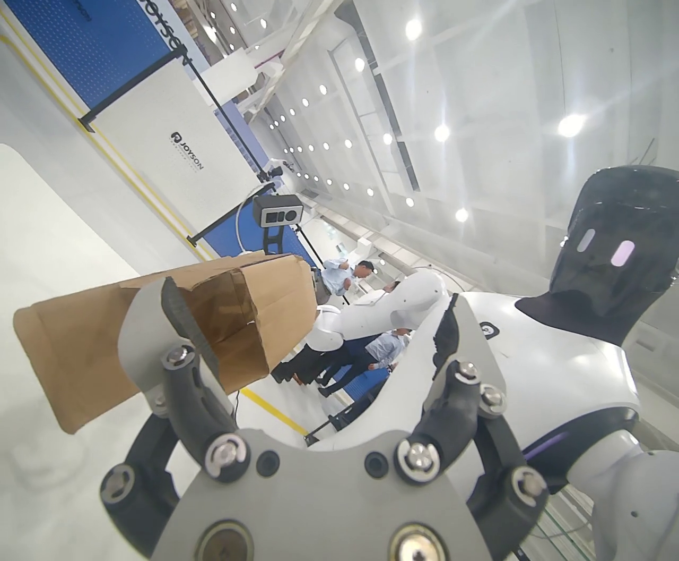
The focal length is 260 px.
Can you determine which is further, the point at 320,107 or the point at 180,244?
the point at 320,107

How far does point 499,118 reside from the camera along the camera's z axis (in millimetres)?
3566

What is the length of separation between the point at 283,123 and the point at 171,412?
26.767ft

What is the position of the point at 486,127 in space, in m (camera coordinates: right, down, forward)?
(2.505, -2.449, 3.779)

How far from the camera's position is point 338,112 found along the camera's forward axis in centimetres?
584.4

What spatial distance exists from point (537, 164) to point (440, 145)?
1637 millimetres

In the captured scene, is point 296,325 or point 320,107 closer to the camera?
point 296,325

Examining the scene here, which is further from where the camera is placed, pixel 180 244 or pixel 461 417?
pixel 180 244

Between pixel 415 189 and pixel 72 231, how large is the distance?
6154 millimetres

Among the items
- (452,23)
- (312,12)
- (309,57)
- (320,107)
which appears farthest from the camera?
(320,107)

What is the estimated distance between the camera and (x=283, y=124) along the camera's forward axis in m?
6.825

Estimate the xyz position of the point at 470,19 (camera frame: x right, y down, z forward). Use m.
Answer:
(1.939, -3.525, 3.044)

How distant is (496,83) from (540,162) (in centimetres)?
127.5

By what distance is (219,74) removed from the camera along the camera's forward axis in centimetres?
442.0

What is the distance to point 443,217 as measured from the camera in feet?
18.050

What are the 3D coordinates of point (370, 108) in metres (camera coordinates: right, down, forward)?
(0.946, -3.652, 5.137)

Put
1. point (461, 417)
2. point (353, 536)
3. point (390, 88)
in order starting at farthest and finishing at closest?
point (390, 88), point (461, 417), point (353, 536)

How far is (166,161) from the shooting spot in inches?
97.03

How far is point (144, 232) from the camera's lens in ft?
7.012

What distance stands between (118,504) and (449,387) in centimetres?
9.4

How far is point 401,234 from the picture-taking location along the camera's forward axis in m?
6.786

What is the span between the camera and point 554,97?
2.918m

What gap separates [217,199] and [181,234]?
55.0 cm
